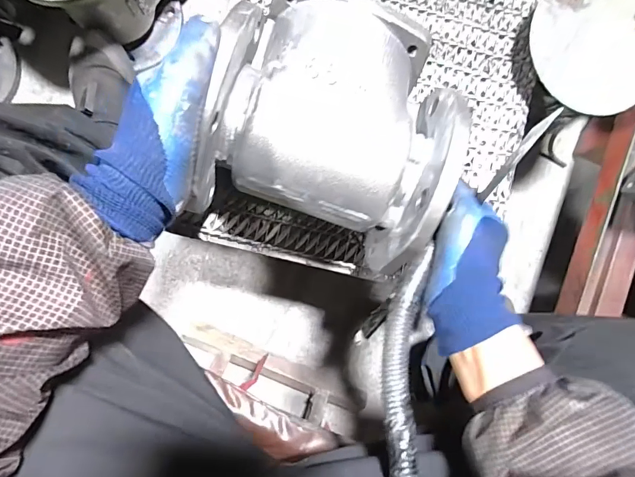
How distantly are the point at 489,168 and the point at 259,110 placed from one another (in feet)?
1.02

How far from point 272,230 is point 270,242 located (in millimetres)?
14

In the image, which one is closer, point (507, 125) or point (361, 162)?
point (361, 162)

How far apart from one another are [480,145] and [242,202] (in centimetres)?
30.1

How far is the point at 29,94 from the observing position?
0.64 metres

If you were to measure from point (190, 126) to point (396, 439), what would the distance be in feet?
0.84

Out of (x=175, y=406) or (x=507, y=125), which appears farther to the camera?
(x=507, y=125)

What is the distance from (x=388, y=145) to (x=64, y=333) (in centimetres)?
25.6

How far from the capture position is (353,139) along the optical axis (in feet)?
1.01

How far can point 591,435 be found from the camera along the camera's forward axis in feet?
0.75

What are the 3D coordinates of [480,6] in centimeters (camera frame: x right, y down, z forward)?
(20.6, -29.1, 48.1)

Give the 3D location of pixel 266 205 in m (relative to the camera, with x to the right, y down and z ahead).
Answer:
(-0.060, -0.039, 0.465)

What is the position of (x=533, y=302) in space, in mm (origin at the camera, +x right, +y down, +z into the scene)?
(390, 115, 685)

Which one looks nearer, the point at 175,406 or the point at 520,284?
the point at 175,406

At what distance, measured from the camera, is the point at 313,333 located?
65.8 cm

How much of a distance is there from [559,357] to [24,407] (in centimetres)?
38.0

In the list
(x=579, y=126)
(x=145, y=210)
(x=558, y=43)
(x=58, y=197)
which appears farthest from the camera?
(x=579, y=126)

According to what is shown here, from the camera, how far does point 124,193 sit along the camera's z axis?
23.5 centimetres

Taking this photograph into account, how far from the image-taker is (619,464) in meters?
0.21

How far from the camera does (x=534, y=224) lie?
689 mm

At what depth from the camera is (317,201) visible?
329 millimetres

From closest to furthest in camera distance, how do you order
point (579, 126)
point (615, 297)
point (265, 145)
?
point (265, 145) → point (615, 297) → point (579, 126)

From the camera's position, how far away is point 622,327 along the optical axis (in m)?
0.30
